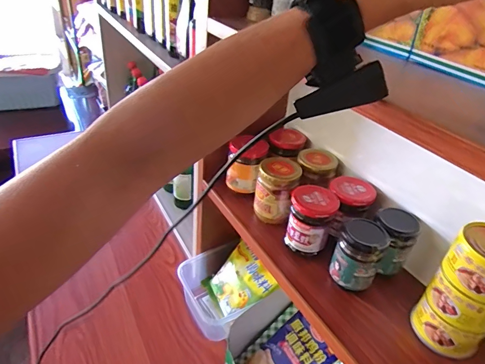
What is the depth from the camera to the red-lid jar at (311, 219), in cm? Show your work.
Edges: (317, 185), (306, 254)
Real size across the view ~ 10.1 cm
Apparent size = sqrt((317 - 306)**2 + (254 - 185)**2) = 70 px
Focal length ~ 360 px
Distance = focal length * real size / apparent size = 360 * 10.1 / 70 = 51.9 cm
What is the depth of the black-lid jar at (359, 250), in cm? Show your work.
Edges: (372, 220), (342, 287)
Real size across the view ~ 9.6 cm
Apparent size = sqrt((372 - 342)**2 + (287 - 220)**2) = 73 px
Distance = focal length * real size / apparent size = 360 * 9.6 / 73 = 47.3 cm
